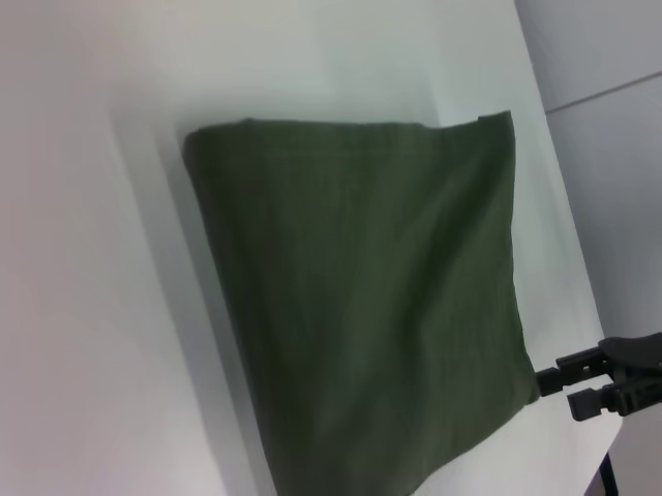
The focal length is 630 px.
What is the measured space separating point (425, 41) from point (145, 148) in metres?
0.34

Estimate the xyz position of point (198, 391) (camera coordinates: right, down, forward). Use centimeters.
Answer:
(-5.4, 6.0, 27.2)

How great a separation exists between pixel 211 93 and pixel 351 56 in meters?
0.15

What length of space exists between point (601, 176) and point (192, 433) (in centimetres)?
65.9

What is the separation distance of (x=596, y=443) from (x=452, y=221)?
38.9 centimetres

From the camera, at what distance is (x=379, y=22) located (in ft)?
1.58

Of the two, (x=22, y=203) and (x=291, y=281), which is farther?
(x=291, y=281)

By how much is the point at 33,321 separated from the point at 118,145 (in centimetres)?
8.4

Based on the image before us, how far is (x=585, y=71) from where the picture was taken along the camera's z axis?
75.9cm

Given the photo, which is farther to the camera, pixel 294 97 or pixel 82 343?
pixel 294 97

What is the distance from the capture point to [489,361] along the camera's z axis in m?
0.41

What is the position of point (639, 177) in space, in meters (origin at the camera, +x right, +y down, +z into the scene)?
(0.369, -0.087, 0.746)

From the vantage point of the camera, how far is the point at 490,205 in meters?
0.42

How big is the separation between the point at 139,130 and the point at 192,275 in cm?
6.8

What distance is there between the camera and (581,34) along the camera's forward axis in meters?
0.76

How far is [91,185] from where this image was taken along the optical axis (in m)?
0.25

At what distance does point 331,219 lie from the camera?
1.001ft

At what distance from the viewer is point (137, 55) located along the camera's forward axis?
0.29 meters

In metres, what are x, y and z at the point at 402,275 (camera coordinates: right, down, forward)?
(0.044, 0.013, 0.348)

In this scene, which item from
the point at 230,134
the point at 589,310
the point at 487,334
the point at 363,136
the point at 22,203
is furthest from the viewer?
the point at 589,310

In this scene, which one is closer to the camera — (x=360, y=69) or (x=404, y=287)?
(x=404, y=287)

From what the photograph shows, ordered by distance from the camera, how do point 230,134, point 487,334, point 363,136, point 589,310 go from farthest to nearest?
point 589,310 → point 487,334 → point 363,136 → point 230,134

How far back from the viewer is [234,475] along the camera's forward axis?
0.28 m
